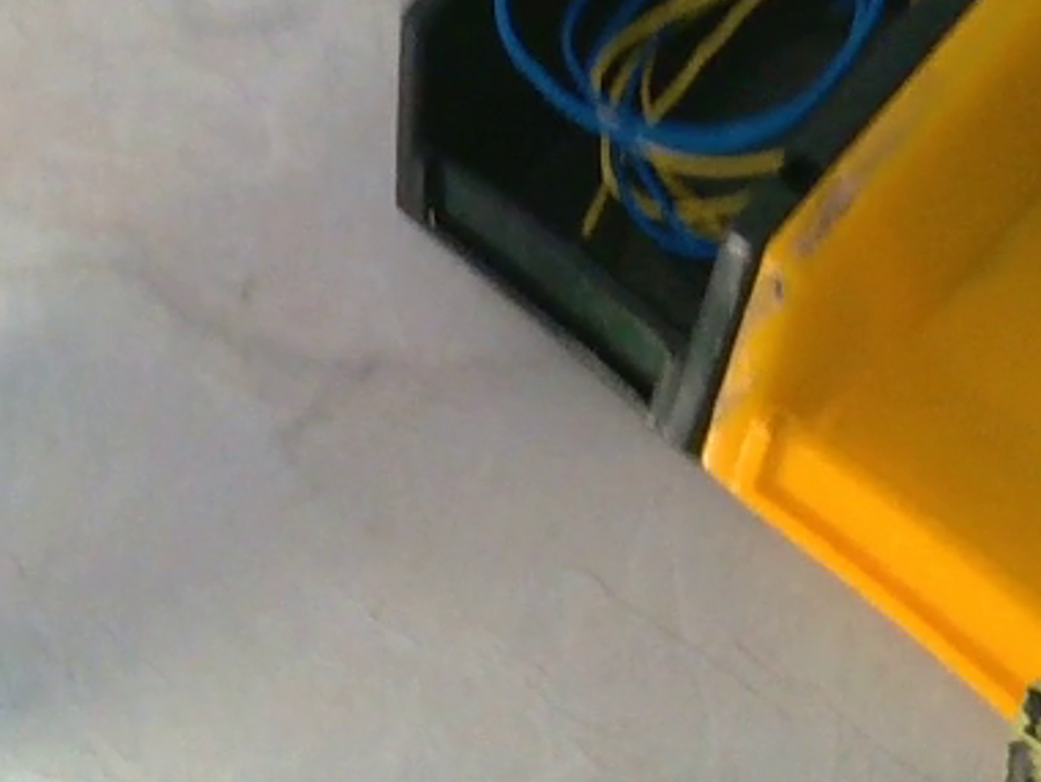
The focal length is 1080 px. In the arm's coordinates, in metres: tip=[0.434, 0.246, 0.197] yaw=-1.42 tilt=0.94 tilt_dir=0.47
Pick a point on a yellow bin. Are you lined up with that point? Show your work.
Yellow bin: at (924, 414)
Spot straight below the gripper: (798, 778)
Gap right in the image ~ 0.041 m
Gap up in the image ~ 0.080 m
Image right, in the arm's axes = (cos(yaw), sin(yaw)) = (cos(-1.42), sin(-1.42)) = (0.150, -0.989)
Image up, in the arm's axes = (-sin(yaw), cos(yaw)) = (0.989, 0.150)
Move = gap right * image right + gap up * image up = 0.041 * (0.150, -0.989) + 0.080 * (0.989, 0.150) = (0.085, -0.029) m
Goal = tip + move = (0.434, 0.246) + (0.085, -0.029) = (0.519, 0.217) m
Length of the move = sqrt(0.085**2 + (-0.029)**2) = 0.090 m
Lined up (within 0.02 m)? 0.090 >= 0.02, so no
